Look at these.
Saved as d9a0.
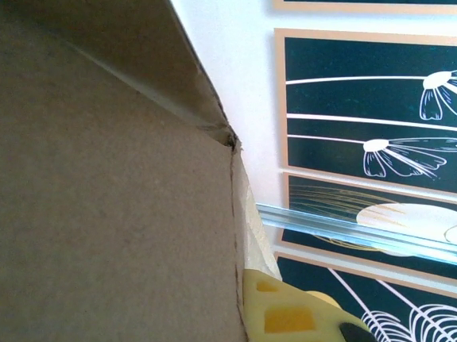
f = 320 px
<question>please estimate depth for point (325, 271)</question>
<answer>31.0 in</answer>
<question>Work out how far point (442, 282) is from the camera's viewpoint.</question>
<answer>28.7 in</answer>
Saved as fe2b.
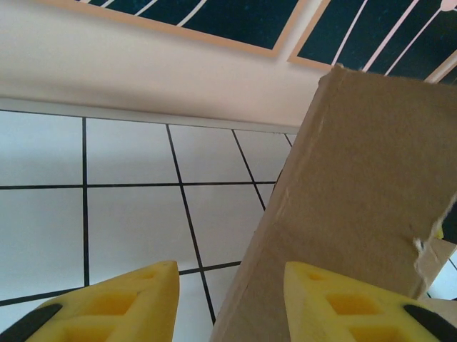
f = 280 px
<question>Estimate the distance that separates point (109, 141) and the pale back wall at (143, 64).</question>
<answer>4.0 in</answer>
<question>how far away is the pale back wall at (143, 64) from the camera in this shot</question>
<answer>13.5 in</answer>
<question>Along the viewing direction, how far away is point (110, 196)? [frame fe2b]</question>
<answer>11.1 in</answer>
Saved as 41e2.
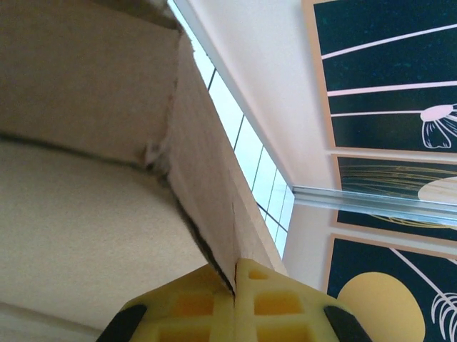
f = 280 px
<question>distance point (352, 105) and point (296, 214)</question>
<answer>17.9 in</answer>
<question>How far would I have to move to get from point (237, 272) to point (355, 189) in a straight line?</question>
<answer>27.9 in</answer>
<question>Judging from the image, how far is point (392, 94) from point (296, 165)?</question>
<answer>12.1 in</answer>
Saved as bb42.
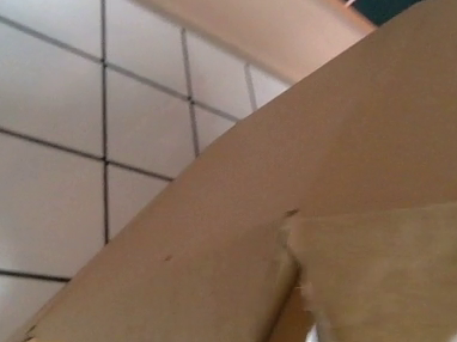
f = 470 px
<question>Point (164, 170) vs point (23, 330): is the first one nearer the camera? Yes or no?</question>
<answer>no</answer>
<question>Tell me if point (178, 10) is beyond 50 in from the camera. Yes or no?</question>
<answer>no</answer>
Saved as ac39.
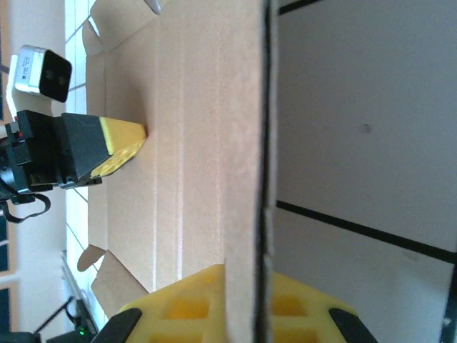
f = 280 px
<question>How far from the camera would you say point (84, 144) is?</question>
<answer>9.6 in</answer>
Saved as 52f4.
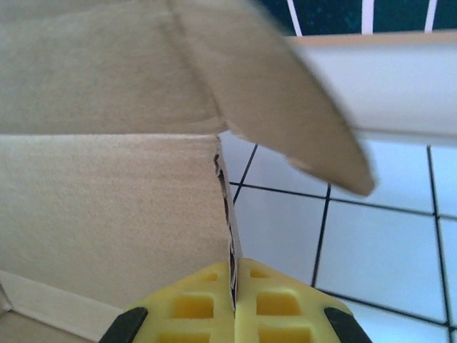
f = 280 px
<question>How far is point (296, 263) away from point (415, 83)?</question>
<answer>9.6 in</answer>
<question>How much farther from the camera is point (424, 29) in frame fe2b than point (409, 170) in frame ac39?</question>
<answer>13.0 in</answer>
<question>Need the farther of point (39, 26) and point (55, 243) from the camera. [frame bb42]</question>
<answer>point (39, 26)</answer>
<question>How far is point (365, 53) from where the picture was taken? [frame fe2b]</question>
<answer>17.1 in</answer>
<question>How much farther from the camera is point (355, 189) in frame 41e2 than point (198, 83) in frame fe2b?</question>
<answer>12.8 in</answer>
